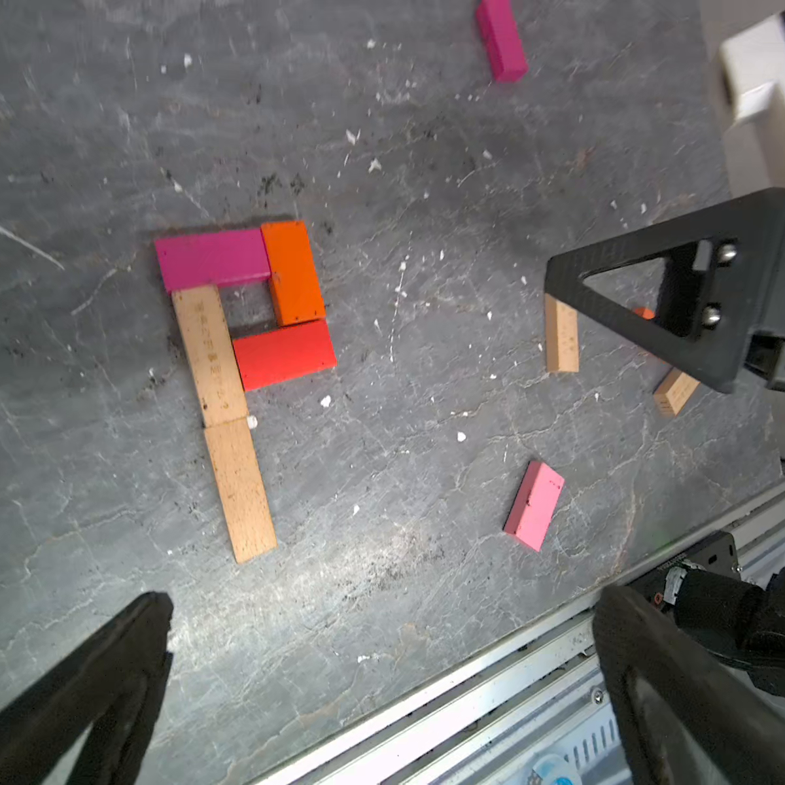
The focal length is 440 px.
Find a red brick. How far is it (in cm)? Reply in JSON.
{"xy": [284, 354], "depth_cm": 27.1}
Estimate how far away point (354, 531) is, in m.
0.298
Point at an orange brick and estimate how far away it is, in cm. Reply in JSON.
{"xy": [294, 271], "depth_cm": 27.8}
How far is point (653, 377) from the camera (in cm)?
45.0
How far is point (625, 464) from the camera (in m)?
0.422
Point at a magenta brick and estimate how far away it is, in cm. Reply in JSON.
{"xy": [210, 258], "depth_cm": 25.7}
